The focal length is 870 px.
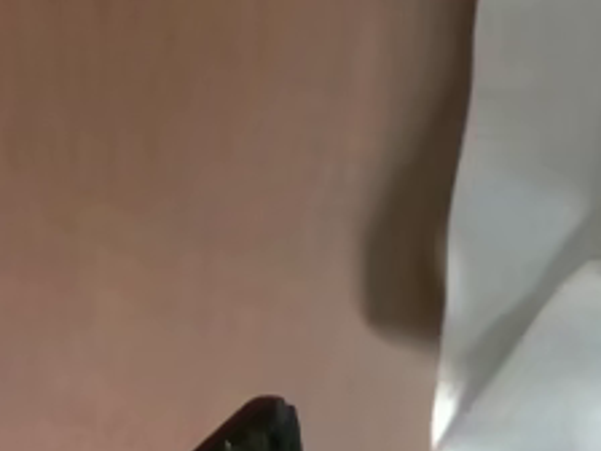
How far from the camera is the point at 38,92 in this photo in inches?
4.90

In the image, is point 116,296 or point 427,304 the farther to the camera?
point 116,296

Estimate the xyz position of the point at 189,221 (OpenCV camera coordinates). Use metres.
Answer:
(-0.014, -0.001, 0.120)

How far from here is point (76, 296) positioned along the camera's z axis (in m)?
0.14

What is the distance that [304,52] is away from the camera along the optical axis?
0.329ft

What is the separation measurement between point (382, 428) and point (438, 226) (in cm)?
3.2

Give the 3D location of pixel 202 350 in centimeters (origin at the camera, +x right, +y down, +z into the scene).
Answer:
(-1.3, 1.7, 12.9)

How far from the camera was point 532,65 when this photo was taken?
3.26 inches

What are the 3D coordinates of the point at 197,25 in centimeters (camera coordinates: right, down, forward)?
(-1.2, -2.4, 10.7)

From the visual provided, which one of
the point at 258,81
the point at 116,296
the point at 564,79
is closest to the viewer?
the point at 564,79

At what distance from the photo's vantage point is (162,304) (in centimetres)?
13.0

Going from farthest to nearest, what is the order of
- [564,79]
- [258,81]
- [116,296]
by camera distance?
[116,296] → [258,81] → [564,79]

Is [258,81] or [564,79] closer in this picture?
[564,79]

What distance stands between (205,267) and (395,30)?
4.5 centimetres

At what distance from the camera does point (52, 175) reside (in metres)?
0.13

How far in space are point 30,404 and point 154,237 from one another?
0.05 metres

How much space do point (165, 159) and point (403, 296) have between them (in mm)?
36

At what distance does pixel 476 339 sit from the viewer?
98 mm

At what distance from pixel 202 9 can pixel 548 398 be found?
0.06m

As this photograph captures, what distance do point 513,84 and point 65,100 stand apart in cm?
6.4

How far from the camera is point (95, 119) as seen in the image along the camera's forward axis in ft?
0.40

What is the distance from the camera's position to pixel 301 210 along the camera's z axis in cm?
11.0
